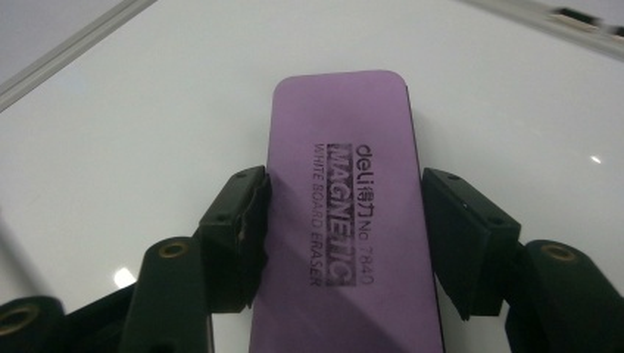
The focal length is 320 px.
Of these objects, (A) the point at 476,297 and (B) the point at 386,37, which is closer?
(A) the point at 476,297

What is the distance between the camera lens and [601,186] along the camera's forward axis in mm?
123

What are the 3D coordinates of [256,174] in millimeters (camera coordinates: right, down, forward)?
(-15, -1, 91)

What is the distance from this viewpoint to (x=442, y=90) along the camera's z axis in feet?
0.49

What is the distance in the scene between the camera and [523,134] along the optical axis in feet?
0.45

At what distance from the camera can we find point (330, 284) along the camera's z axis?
0.08 m

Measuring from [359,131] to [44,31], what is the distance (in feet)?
0.81

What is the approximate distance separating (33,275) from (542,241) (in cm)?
17.8

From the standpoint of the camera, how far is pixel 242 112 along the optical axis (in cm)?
15.8

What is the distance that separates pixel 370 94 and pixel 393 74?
0.038 feet

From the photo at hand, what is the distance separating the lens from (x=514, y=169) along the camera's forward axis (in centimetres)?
13.0

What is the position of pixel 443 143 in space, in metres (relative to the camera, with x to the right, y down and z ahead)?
(0.057, -0.014, 0.138)

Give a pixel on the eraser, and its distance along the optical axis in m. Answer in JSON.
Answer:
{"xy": [346, 147], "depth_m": 0.094}

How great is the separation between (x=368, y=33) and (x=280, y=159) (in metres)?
0.11

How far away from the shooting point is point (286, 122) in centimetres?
10.0

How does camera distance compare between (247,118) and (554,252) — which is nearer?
(554,252)

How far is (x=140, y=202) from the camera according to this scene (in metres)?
0.14
